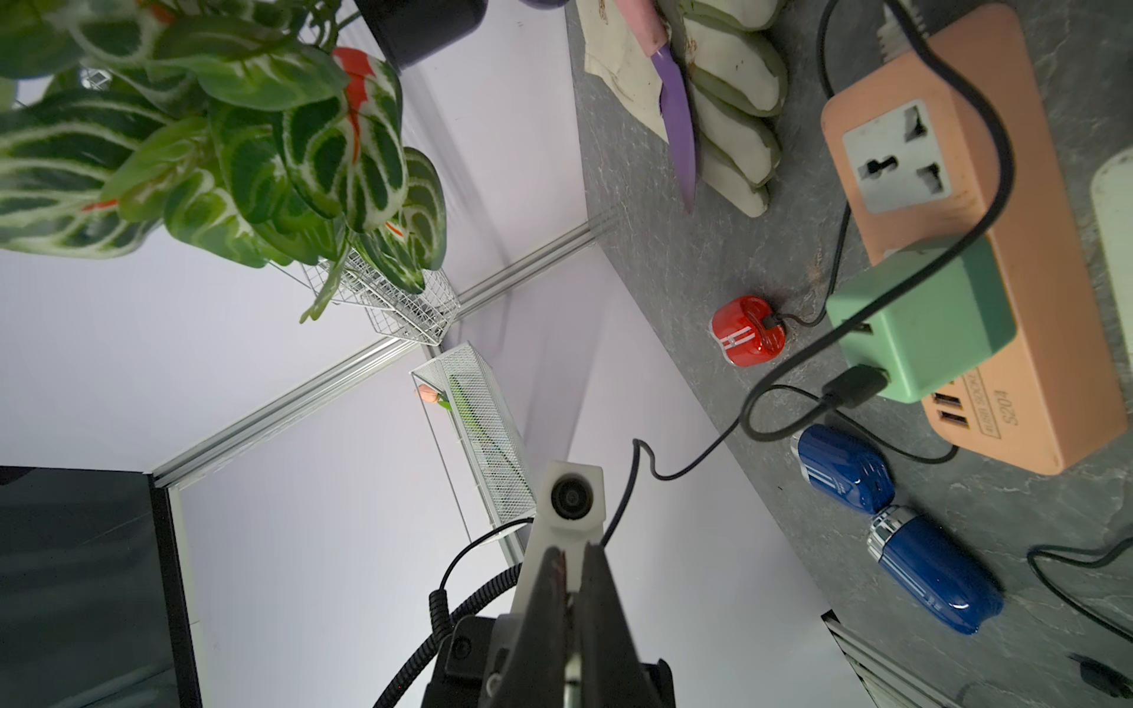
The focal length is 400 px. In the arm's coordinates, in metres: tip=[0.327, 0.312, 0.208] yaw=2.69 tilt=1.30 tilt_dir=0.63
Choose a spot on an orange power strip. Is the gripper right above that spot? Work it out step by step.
Orange power strip: at (1030, 236)
Spot straight below the gripper: right of the image
Offset right in the image ~ 0.002 m
Offset up in the image ~ -0.032 m
Image right, in the arm's axes = (cos(yaw), sin(yaw)) = (cos(2.69), sin(2.69)) = (-0.900, 0.436)
Image up, in the arm's axes = (-sin(yaw), cos(yaw)) = (-0.436, -0.900)
Move = offset right * image right + offset up * image up = 0.002 * (-0.900, 0.436) + (-0.032) * (-0.436, -0.900) = (0.012, 0.030) m
Goal = tip + move = (0.327, 0.312) + (0.012, 0.030) = (0.339, 0.342) m
Length of the move = sqrt(0.012**2 + 0.030**2) = 0.032 m
Lined up (within 0.02 m)? 0.032 >= 0.02, so no
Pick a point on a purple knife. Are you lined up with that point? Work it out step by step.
Purple knife: at (677, 115)
Spot straight below the gripper: right of the image
Offset right in the image ~ -0.157 m
Offset up in the image ~ -0.183 m
Image right, in the arm's axes = (cos(yaw), sin(yaw)) = (cos(2.69), sin(2.69)) = (-0.900, 0.436)
Image up, in the arm's axes = (-sin(yaw), cos(yaw)) = (-0.436, -0.900)
Move = offset right * image right + offset up * image up = -0.157 * (-0.900, 0.436) + (-0.183) * (-0.436, -0.900) = (0.221, 0.096) m
Goal = tip + move = (0.327, 0.312) + (0.221, 0.096) = (0.548, 0.408) m
Length of the move = sqrt(0.221**2 + 0.096**2) = 0.241 m
Lined up (within 0.02 m)? 0.241 >= 0.02, so no
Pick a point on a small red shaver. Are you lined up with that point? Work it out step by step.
Small red shaver: at (749, 332)
Spot straight below the gripper: right of the image
Offset right in the image ~ 0.003 m
Offset up in the image ~ -0.221 m
Image right, in the arm's axes = (cos(yaw), sin(yaw)) = (cos(2.69), sin(2.69)) = (-0.900, 0.436)
Image up, in the arm's axes = (-sin(yaw), cos(yaw)) = (-0.436, -0.900)
Move = offset right * image right + offset up * image up = 0.003 * (-0.900, 0.436) + (-0.221) * (-0.436, -0.900) = (0.094, 0.200) m
Goal = tip + move = (0.327, 0.312) + (0.094, 0.200) = (0.421, 0.512) m
Length of the move = sqrt(0.094**2 + 0.200**2) = 0.221 m
Lined up (within 0.02 m)? 0.221 >= 0.02, so no
